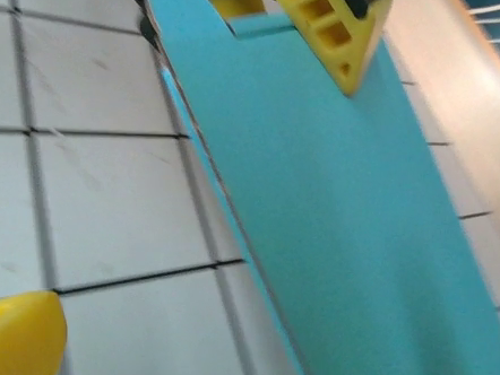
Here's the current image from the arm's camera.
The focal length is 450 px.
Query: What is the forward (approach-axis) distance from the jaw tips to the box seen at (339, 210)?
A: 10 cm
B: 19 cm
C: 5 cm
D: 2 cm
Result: C
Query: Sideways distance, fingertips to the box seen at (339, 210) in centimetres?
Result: Right 2 cm
